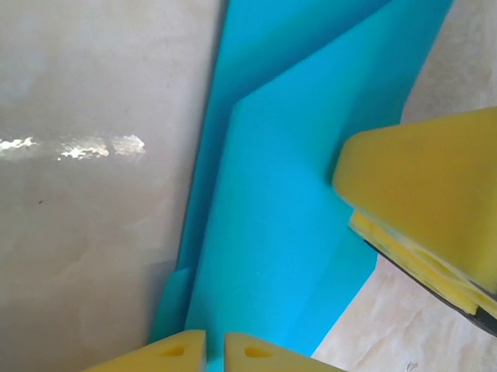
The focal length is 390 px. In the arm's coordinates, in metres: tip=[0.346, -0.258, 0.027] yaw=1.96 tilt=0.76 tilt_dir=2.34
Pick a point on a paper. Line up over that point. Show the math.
Paper: pixel (289, 193)
Going straight down, the gripper lands at: (195, 336)
Gap right in the image ≈ 0.034 m
Gap up in the image ≈ 0.033 m
Image right, in the arm's axes = (cos(yaw), sin(yaw)) = (cos(1.96), sin(1.96)) = (-0.379, 0.925)
Image up, in the arm's axes = (-sin(yaw), cos(yaw)) = (-0.925, -0.379)
Move = gap right × image right + gap up × image up = 0.034 × (-0.379, 0.925) + 0.033 × (-0.925, -0.379) = (-0.043, 0.019) m
New position = tip + move = (0.346, -0.258) + (-0.043, 0.019) = (0.303, -0.239) m
Distance to move = √((-0.043)² + 0.019²) = 0.047 m
Already lined up (within 0.02 m)? 0.047 ≥ 0.02, so no
